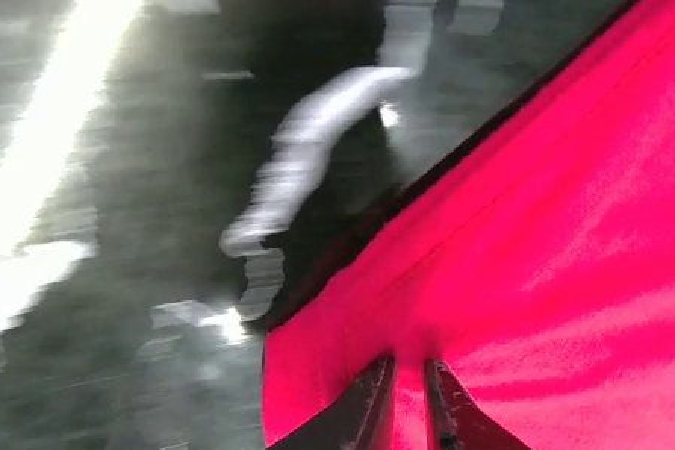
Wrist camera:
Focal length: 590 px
lateral correction for the red cloth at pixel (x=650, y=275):
right 63 millimeters
the red cloth depth along approach from fingertips:
21 millimeters
